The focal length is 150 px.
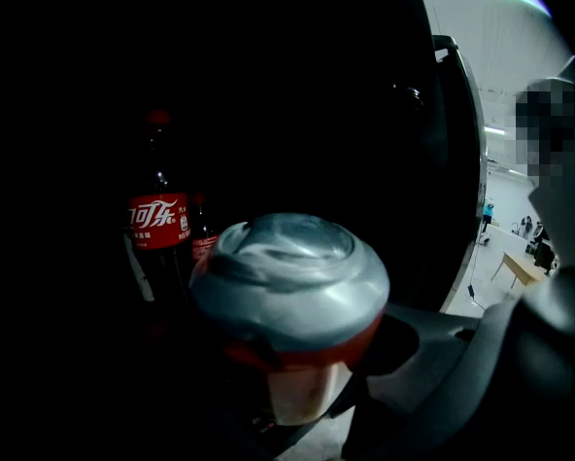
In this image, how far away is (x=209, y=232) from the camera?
0.198 metres

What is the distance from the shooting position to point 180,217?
0.385ft

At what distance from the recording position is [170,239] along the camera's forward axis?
0.110m

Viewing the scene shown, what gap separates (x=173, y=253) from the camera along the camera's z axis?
0.117 m

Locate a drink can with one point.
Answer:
(290, 284)
